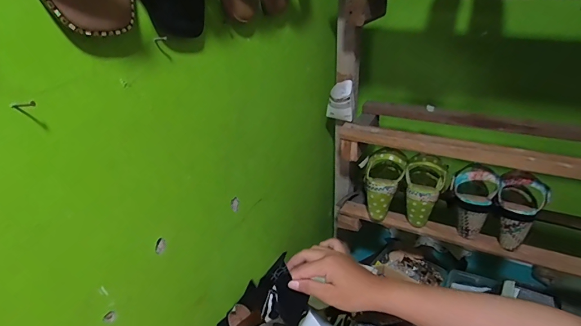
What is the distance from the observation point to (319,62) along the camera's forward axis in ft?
2.419

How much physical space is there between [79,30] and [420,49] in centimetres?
98.1

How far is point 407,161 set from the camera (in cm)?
75.4

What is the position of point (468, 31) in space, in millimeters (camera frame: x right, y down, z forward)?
(426, -316, 868)

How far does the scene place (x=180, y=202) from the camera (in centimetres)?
46.1

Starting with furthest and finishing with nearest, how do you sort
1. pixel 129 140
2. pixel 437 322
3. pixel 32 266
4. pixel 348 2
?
1. pixel 348 2
2. pixel 437 322
3. pixel 129 140
4. pixel 32 266

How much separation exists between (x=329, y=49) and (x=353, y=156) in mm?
235

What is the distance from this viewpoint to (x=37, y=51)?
27.6 cm

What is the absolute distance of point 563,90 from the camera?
1.033 m

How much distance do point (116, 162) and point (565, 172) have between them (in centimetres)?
67.7

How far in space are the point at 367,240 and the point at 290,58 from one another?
692 mm

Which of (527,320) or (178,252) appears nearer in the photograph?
(527,320)

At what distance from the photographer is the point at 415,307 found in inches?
16.63

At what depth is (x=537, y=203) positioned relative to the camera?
78.9 cm

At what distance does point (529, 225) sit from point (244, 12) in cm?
60.6

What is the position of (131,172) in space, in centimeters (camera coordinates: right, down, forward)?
(-16.9, 1.0, 38.3)

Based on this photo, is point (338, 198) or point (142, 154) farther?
point (338, 198)

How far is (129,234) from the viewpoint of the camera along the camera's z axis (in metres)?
0.391

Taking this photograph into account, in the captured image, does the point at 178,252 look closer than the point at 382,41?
Yes

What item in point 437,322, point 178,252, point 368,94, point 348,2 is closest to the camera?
point 437,322

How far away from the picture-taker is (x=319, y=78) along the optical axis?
759 millimetres

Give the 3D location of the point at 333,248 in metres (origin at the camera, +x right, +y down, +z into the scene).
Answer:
(0.059, 0.120, 0.506)

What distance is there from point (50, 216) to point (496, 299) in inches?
17.87
